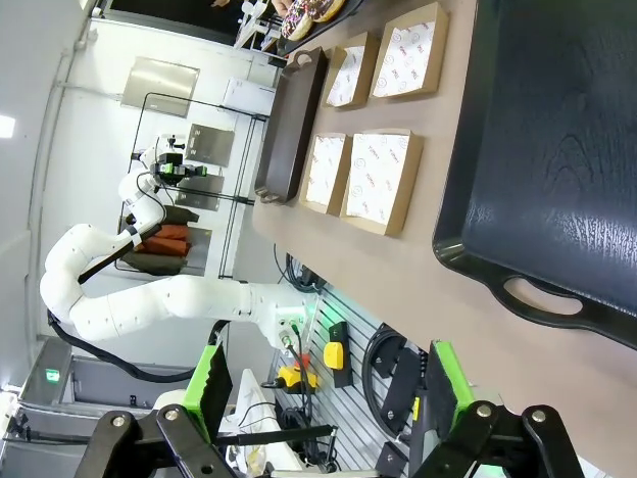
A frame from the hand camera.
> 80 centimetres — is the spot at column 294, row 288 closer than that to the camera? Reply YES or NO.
NO.
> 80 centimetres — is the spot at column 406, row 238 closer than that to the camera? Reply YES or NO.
YES.
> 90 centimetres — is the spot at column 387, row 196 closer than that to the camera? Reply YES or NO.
YES.
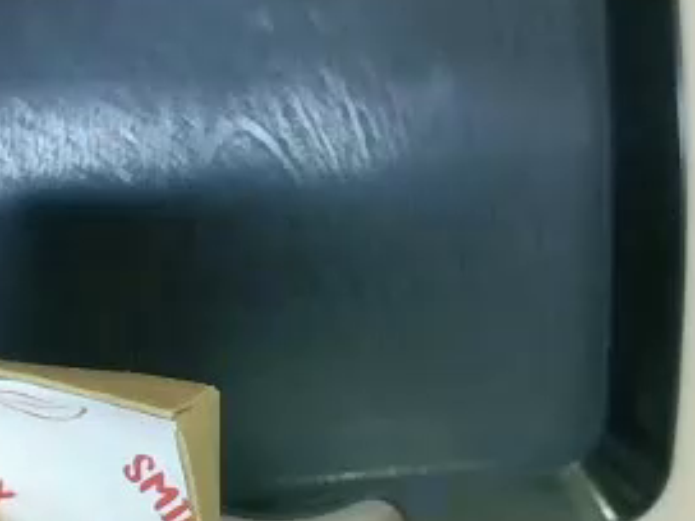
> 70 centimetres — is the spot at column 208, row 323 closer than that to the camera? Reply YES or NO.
YES.
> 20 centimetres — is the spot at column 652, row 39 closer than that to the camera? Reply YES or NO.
NO.
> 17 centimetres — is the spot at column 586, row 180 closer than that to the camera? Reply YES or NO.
NO.
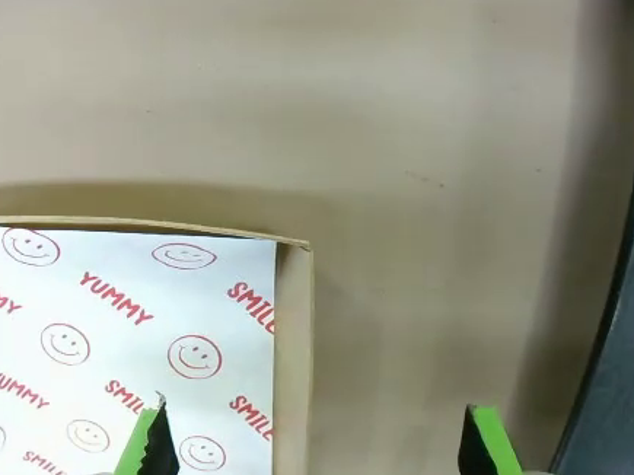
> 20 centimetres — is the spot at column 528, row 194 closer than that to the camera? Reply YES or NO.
YES.
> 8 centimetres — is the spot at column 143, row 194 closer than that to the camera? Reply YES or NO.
NO.
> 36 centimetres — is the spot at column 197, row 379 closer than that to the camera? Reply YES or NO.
YES.
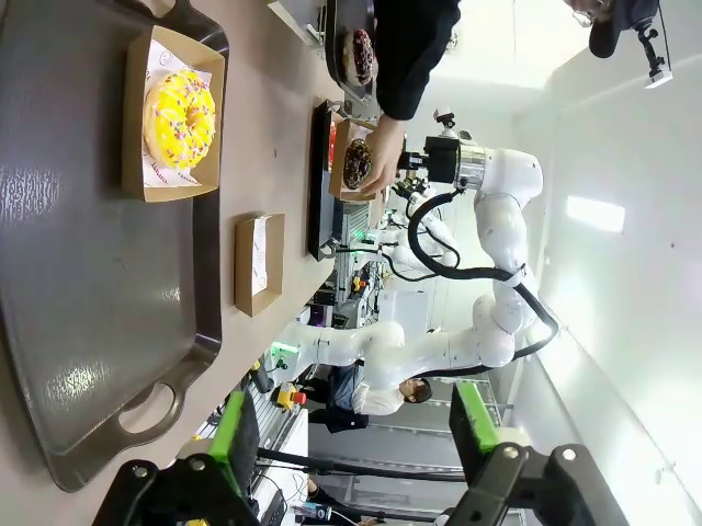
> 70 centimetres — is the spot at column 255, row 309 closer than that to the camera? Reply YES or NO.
YES.
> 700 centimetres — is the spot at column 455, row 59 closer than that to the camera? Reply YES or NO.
YES.
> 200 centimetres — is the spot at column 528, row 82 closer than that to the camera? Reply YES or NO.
NO.
